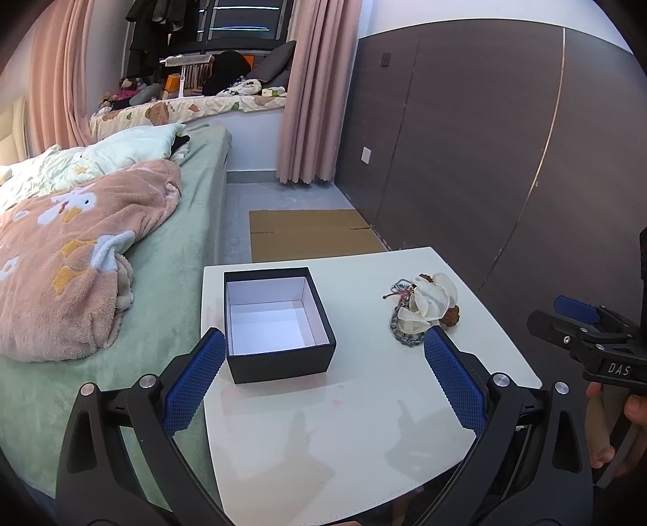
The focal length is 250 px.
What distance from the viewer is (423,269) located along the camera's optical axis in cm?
43.9

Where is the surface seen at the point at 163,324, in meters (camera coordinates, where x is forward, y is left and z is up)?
(0.268, 0.209, -0.085)

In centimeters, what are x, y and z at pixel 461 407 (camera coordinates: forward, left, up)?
(6.5, -4.8, -5.2)

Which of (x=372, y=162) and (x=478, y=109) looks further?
(x=372, y=162)

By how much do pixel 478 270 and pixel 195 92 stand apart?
2262 mm

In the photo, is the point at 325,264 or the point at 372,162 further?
the point at 372,162

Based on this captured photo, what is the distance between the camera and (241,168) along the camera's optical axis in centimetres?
168.2

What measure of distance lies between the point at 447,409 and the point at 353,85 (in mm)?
1867

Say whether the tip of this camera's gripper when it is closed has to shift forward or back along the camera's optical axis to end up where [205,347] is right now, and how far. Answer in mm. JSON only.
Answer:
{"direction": "back", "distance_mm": 45}

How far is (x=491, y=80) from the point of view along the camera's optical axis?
53.1 centimetres

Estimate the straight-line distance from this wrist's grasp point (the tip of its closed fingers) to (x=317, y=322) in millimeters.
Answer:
147

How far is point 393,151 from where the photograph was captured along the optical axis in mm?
1160

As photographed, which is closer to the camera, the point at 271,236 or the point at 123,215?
the point at 123,215

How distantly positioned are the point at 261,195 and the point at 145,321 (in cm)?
146.5

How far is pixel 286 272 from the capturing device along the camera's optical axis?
305 mm

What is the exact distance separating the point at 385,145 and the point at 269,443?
135.6 centimetres

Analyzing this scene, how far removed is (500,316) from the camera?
0.654 metres

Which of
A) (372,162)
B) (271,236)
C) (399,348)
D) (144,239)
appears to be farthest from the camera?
(372,162)

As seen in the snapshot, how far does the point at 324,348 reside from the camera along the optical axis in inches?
8.91

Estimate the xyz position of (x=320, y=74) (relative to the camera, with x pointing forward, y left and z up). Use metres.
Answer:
(1.262, 0.024, 1.177)

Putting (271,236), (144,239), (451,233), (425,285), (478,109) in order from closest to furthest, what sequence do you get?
(425,285), (144,239), (478,109), (451,233), (271,236)

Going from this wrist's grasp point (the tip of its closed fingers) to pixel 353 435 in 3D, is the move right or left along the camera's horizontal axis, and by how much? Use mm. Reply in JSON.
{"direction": "right", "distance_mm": 30}

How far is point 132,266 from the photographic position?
0.333m

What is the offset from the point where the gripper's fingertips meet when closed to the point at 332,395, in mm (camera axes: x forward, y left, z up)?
(110, -10, -112)

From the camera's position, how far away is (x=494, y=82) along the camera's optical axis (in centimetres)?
52.4

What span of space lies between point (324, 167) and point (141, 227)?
1.545m

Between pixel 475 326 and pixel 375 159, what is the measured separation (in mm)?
1207
